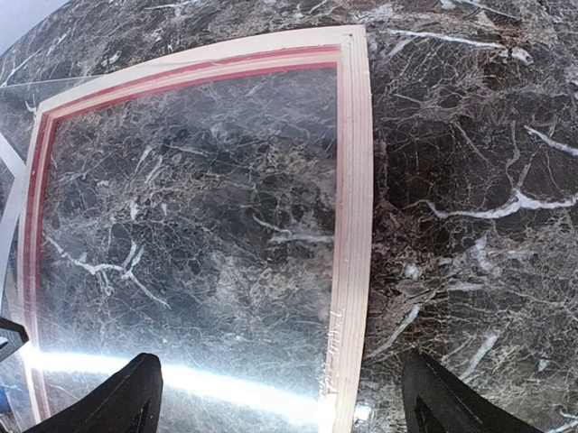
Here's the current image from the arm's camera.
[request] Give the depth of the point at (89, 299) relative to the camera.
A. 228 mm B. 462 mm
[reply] A
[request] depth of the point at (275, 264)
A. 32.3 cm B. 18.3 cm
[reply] B
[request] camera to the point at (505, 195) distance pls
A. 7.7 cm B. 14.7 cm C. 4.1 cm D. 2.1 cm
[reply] B
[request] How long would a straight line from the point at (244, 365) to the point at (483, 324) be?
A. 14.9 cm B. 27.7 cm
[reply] A
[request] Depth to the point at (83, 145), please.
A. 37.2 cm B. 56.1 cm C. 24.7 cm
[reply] C
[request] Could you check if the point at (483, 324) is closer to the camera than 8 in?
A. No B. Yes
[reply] B
